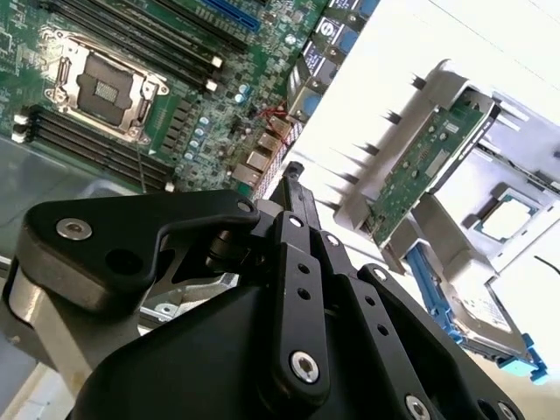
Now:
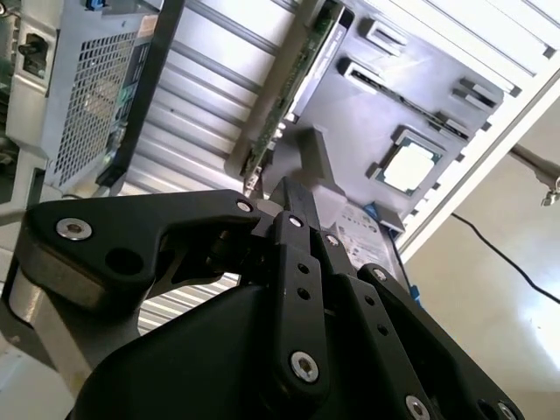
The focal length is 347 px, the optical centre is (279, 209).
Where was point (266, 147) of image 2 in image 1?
[404, 215]
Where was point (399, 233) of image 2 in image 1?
[495, 278]
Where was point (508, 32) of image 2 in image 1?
out of view
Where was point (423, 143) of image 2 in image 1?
[522, 199]
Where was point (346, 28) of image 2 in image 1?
[493, 119]
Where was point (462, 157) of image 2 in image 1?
[551, 208]
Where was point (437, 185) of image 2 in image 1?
[525, 231]
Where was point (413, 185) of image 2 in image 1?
[508, 235]
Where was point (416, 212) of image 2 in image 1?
[502, 254]
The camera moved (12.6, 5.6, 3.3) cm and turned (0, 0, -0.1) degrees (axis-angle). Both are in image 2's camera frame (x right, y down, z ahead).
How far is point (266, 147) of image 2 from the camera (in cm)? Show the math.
Same point in image 1: (404, 215)
Lens distortion: small
With the camera's turn undone = (404, 215) rotated by (0, 0, 0.1) degrees = (404, 215)
Shift in x = 404 - 266 = 138 px
Pixels from centre = 404 - 279 = 125 px
Depth = (focal length * move right - pixels from centre * move ahead) / shift = (347 * 12.6 - 125 * 3.3) / 138 = (4372.2 - 412.5) / 138 = 3959.7 / 138 = 28.7 cm
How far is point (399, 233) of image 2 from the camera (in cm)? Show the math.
Same point in image 1: (495, 278)
Lens distortion: small
With the camera's turn undone = (495, 278) rotated by (0, 0, 0.1) degrees = (495, 278)
Shift in x = 495 - 399 = 96 px
Pixels from centre = 495 - 279 = 216 px
Depth = (focal length * move right - pixels from centre * move ahead) / shift = (347 * 12.6 - 216 * 3.3) / 96 = (4372.2 - 712.8) / 96 = 3659.4 / 96 = 38.1 cm
